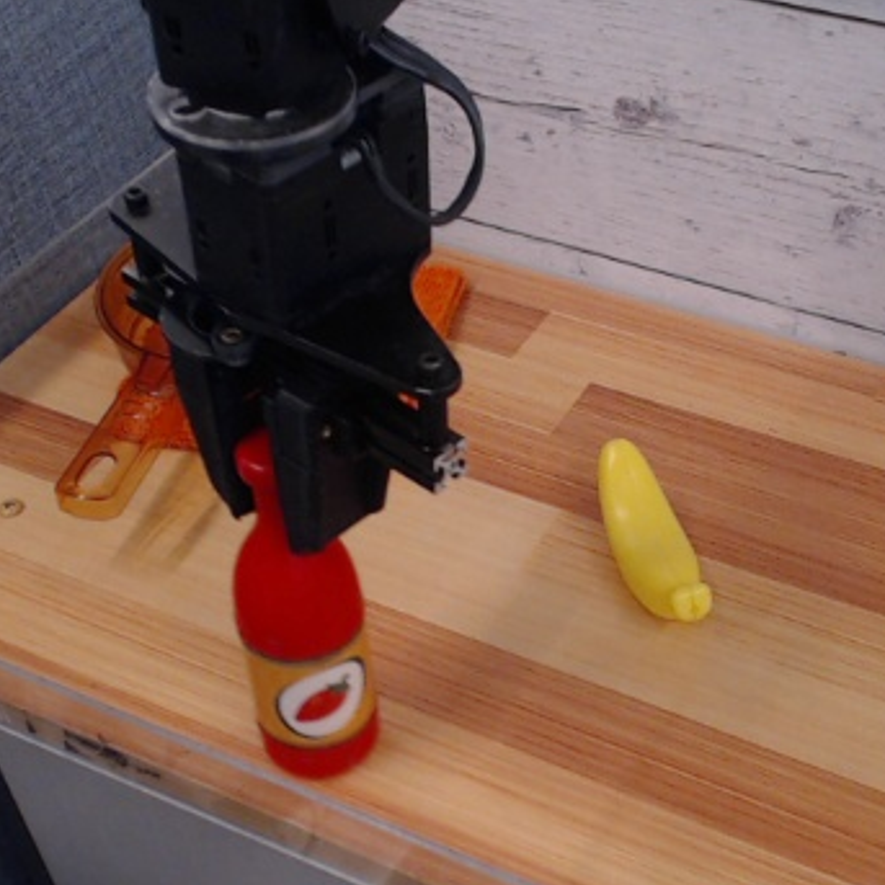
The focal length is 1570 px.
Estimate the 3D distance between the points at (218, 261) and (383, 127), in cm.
4.4
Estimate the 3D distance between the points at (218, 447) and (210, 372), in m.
0.021
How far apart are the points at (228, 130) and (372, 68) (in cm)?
3.8
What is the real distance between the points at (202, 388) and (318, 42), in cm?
8.9
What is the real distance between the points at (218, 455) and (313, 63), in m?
0.104
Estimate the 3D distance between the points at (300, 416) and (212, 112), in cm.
6.5
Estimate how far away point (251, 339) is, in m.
0.348
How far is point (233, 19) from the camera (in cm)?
28.1
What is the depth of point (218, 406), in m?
0.356
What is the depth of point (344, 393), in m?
0.330
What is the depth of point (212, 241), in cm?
32.1
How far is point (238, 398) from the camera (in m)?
0.360
